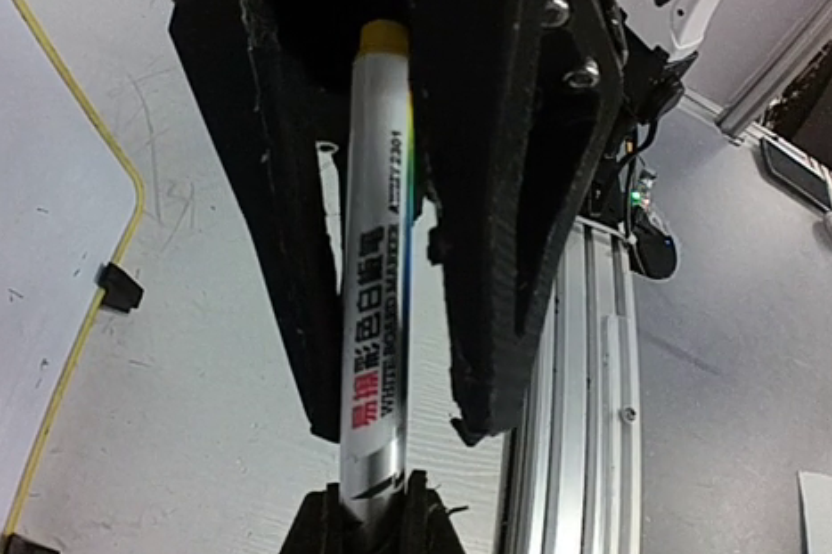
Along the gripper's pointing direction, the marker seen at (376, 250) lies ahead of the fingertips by 1.9 centimetres.
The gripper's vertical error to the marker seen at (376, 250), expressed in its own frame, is 4.0 centimetres up.
